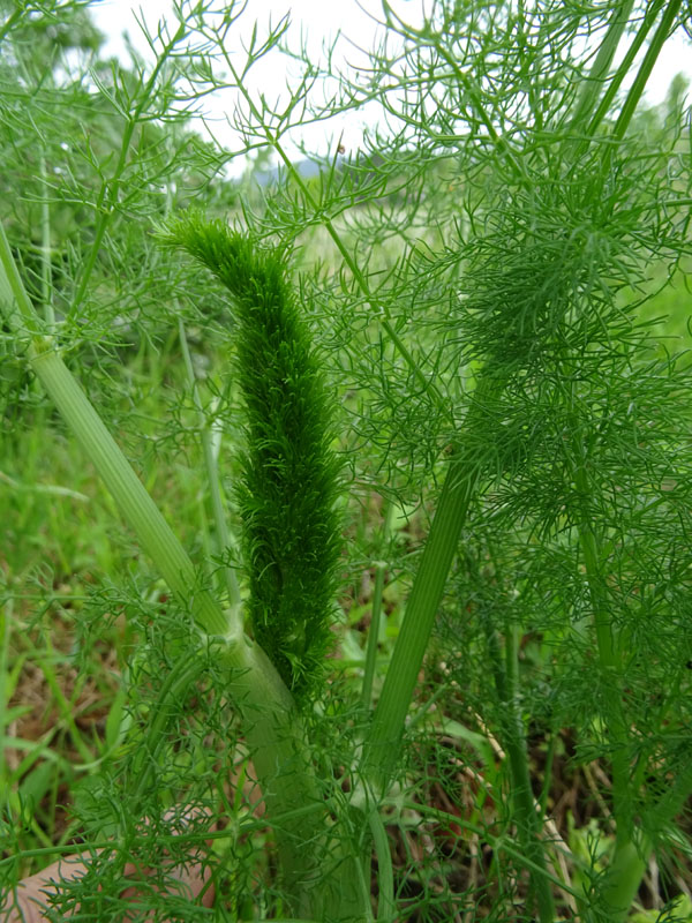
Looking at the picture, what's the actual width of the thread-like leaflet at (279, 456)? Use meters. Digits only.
0.021
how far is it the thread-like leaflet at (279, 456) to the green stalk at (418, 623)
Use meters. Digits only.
0.057
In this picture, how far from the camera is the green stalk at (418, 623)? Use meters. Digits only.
0.279
